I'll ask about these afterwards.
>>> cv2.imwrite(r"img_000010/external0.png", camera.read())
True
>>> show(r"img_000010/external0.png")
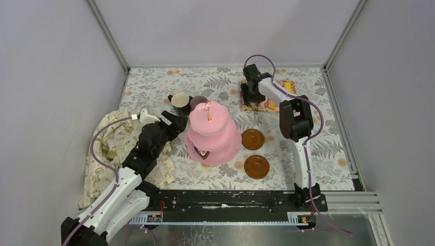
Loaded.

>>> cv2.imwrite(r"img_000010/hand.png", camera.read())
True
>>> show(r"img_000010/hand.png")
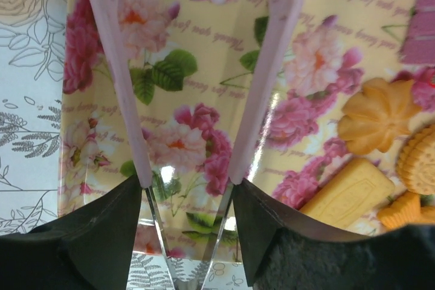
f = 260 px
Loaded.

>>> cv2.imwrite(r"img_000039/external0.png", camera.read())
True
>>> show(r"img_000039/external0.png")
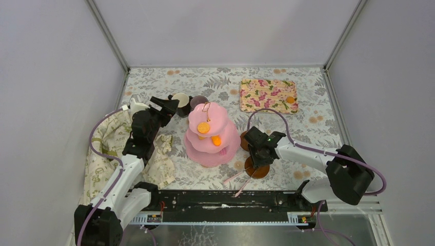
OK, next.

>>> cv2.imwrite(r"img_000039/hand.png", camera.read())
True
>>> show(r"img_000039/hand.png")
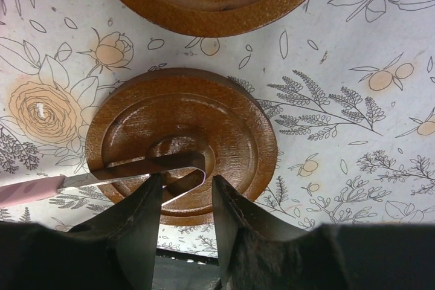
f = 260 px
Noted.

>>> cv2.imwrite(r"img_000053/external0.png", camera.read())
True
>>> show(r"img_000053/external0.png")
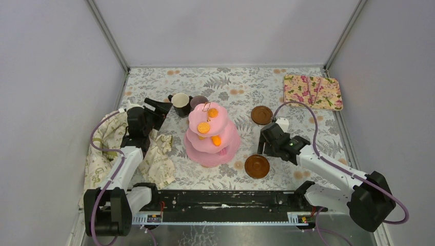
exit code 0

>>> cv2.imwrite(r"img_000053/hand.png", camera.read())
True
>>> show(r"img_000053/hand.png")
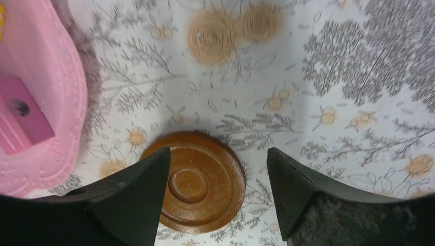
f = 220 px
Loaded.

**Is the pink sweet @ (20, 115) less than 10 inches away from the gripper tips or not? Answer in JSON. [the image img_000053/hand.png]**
{"result": true}

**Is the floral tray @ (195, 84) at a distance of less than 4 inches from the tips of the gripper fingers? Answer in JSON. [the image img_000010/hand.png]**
{"result": true}

